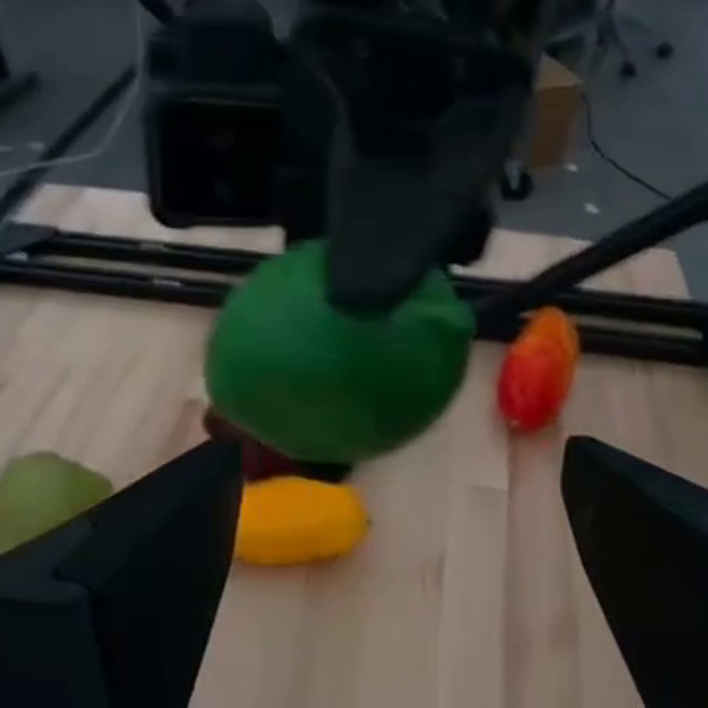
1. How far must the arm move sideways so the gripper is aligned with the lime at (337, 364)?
The left-right offset of the lime at (337, 364) with respect to the end effector is 14 mm to the left.
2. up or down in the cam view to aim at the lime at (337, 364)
In the camera picture, the jaws need to travel toward the lime at (337, 364) by going up.
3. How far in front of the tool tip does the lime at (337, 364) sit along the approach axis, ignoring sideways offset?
The forward distance from the fingertips along the gripper's pointing direction to the lime at (337, 364) is 24 mm.
